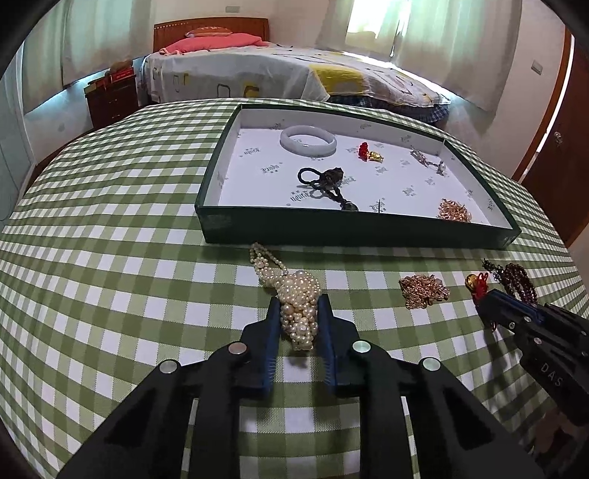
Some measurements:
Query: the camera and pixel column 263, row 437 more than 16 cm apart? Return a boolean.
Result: false
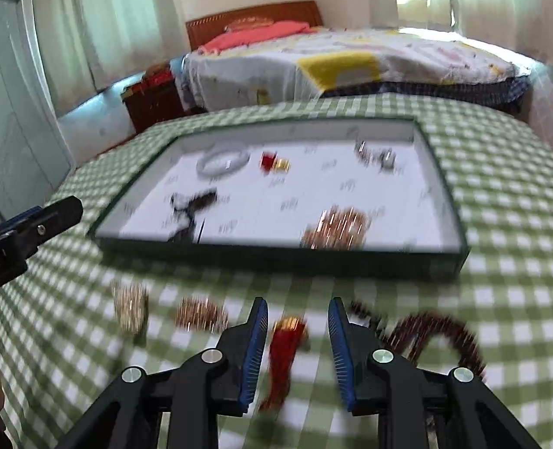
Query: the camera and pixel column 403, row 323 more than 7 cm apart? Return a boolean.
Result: true
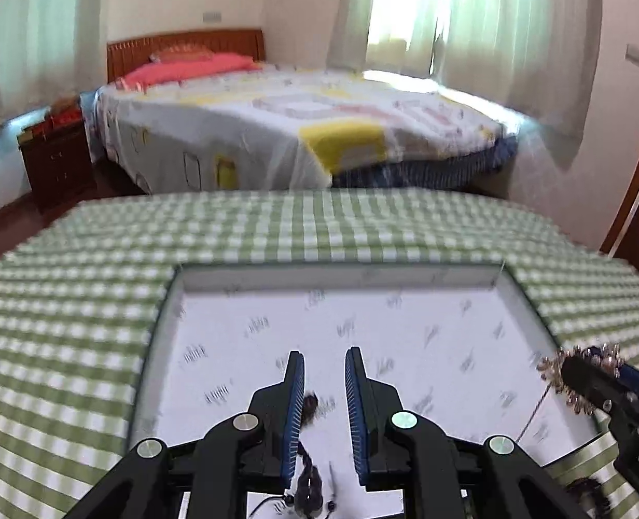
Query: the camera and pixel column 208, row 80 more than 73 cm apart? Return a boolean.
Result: true
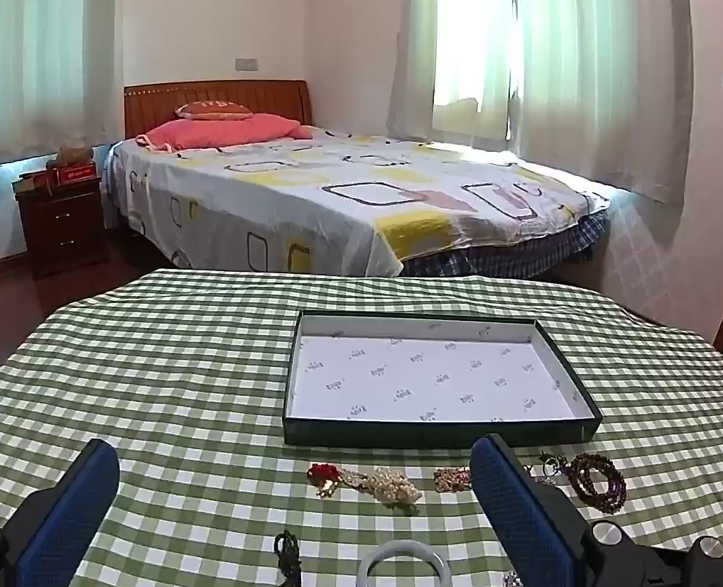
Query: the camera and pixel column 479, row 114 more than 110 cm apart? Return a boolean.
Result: true
